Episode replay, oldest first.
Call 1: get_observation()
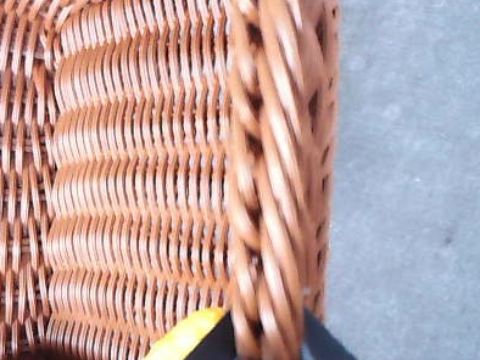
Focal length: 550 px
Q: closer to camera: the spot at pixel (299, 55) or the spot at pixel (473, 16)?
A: the spot at pixel (299, 55)
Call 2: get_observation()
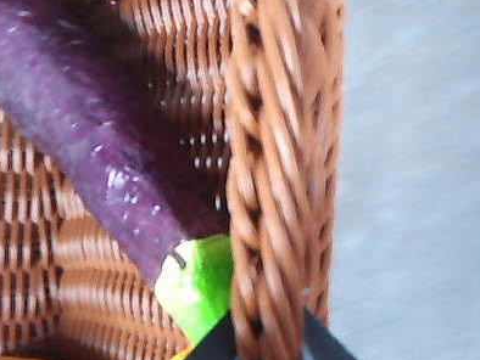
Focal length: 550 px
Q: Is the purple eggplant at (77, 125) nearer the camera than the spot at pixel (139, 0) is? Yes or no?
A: yes
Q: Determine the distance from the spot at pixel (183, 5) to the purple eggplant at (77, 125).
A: 6.1 cm
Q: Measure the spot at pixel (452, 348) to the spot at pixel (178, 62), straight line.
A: 20.8 cm
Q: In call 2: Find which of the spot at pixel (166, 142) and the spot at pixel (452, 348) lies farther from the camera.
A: the spot at pixel (452, 348)
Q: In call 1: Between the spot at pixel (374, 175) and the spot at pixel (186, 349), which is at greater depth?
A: the spot at pixel (374, 175)
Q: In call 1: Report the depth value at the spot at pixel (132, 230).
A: 21.9 cm
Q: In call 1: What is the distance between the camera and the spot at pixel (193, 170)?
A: 20.1 cm
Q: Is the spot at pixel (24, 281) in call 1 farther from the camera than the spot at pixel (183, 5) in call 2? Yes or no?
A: yes
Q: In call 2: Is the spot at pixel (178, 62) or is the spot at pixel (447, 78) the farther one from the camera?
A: the spot at pixel (447, 78)
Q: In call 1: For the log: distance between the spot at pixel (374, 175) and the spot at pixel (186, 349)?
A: 18.7 cm
